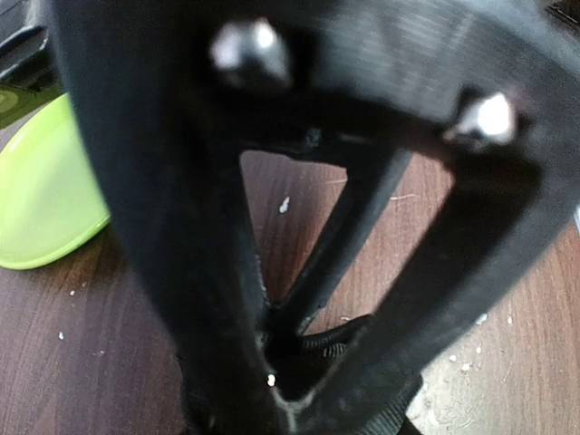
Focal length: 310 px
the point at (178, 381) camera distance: 0.101 m.
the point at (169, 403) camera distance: 0.096 m.
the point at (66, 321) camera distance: 0.110 m.
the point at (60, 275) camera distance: 0.121 m.
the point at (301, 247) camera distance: 0.130 m.
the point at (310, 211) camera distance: 0.139 m.
